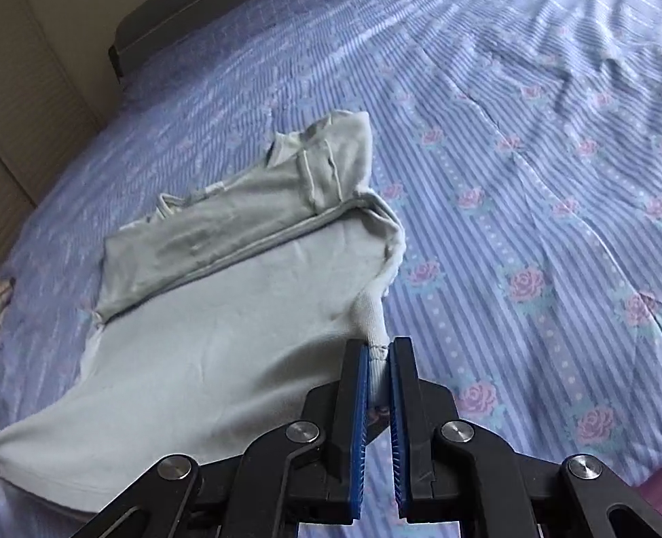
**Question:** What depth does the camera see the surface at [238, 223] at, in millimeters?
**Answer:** 366

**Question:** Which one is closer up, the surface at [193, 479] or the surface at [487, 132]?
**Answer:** surface at [193, 479]

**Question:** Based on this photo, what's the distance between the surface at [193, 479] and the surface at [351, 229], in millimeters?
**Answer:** 252

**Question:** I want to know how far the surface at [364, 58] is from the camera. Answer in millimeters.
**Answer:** 511

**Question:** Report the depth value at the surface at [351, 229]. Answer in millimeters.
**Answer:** 308

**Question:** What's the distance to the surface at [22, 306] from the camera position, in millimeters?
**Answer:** 531

